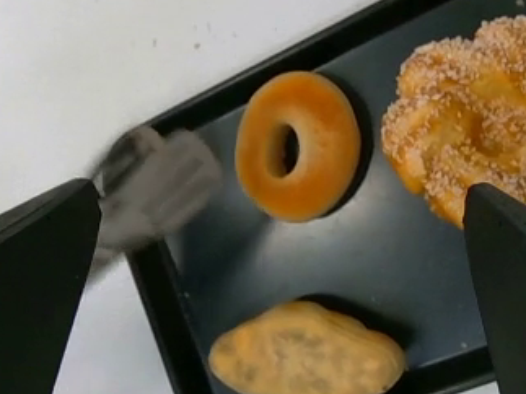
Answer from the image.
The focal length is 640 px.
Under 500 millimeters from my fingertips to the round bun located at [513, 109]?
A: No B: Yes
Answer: B
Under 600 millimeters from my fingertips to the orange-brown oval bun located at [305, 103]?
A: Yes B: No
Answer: A
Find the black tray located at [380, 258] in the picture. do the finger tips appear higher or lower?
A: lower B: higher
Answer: B
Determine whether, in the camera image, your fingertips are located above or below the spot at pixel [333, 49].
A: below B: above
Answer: A
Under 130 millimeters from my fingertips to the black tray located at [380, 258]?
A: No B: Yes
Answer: A
